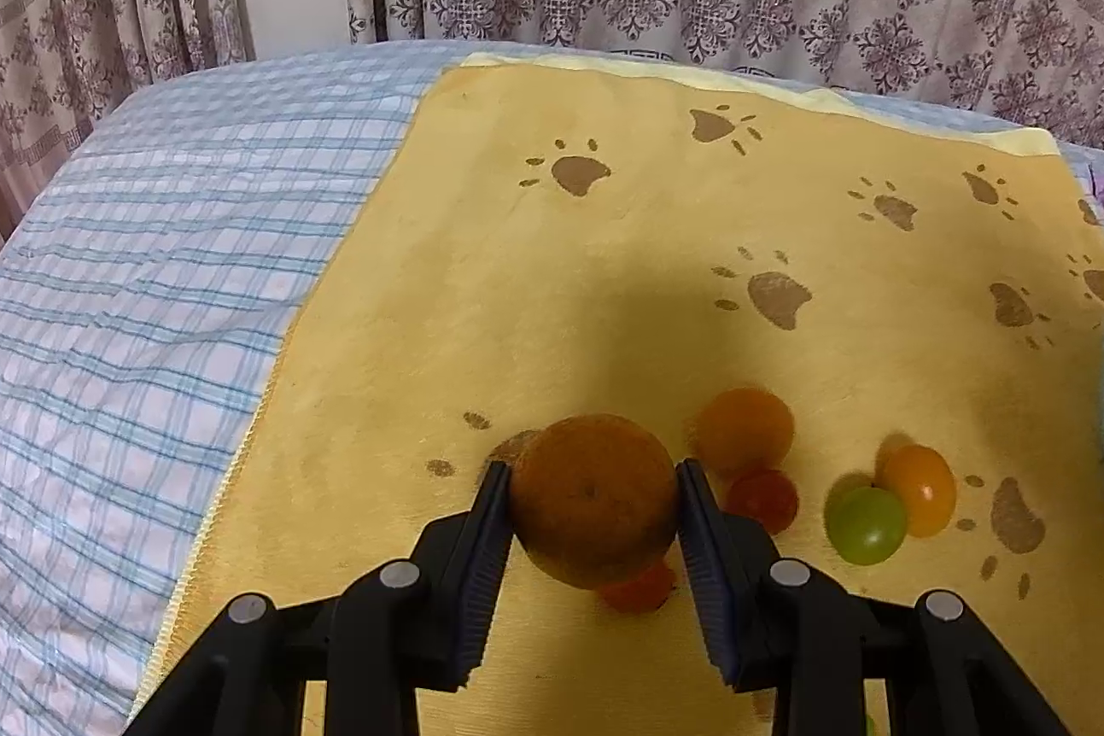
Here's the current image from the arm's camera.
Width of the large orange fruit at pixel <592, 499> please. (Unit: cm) It measures about 3.5 cm.
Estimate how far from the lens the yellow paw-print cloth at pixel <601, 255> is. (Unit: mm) Estimated at 290 mm.
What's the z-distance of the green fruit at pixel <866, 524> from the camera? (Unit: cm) Roughly 17.8 cm from the viewpoint.
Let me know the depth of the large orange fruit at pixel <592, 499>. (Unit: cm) About 9.9 cm from the camera.
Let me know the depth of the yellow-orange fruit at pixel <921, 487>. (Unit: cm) It's roughly 18.6 cm from the lens.
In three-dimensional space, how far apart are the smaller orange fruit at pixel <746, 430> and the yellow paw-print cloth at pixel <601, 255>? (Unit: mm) Around 134 mm.
